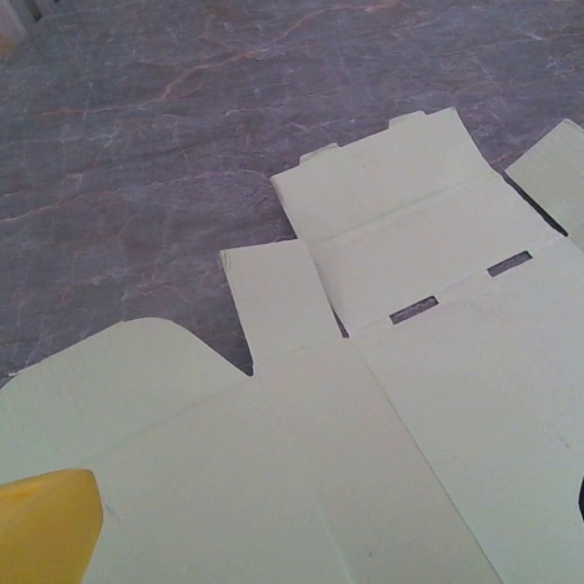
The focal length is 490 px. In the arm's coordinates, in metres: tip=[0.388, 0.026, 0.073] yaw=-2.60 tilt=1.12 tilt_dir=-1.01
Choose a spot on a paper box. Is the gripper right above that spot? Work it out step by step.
Paper box: at (438, 374)
Spot straight below the gripper: (352, 550)
Error right in the picture ≈ 0.032 m
Error up in the picture ≈ 0.057 m
Picture right, in the arm's axes = (cos(yaw), sin(yaw)) = (cos(-2.60), sin(-2.60)) = (-0.857, -0.516)
Picture up, in the arm's axes = (-sin(yaw), cos(yaw)) = (0.516, -0.857)
Move = error right · picture right + error up · picture up = 0.032 · (-0.857, -0.516) + 0.057 · (0.516, -0.857) = (0.002, -0.065) m
Goal = tip + move = (0.388, 0.026) + (0.002, -0.065) = (0.390, -0.039) m
Length of the move = √(0.002² + (-0.065)²) = 0.065 m
Lined up (within 0.02 m)? 0.065 ≥ 0.02, so no
